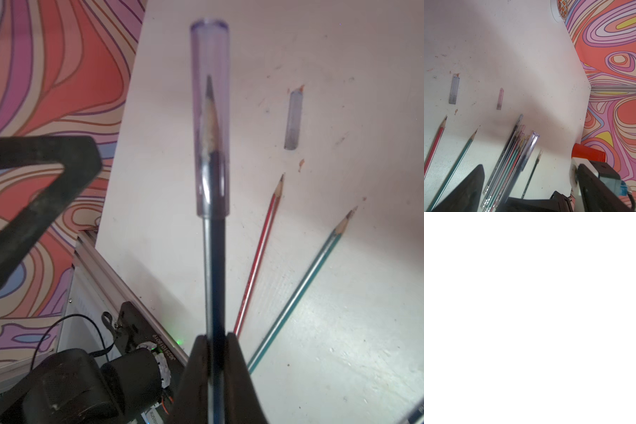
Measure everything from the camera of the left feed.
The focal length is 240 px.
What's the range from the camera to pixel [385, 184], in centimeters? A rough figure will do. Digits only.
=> 17
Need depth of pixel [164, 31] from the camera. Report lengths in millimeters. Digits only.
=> 352
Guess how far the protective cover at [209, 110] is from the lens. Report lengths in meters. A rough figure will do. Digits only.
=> 0.07
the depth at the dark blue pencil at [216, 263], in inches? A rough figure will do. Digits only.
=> 3
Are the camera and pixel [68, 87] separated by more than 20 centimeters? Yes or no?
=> yes
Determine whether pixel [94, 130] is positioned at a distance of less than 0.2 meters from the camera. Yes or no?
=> no
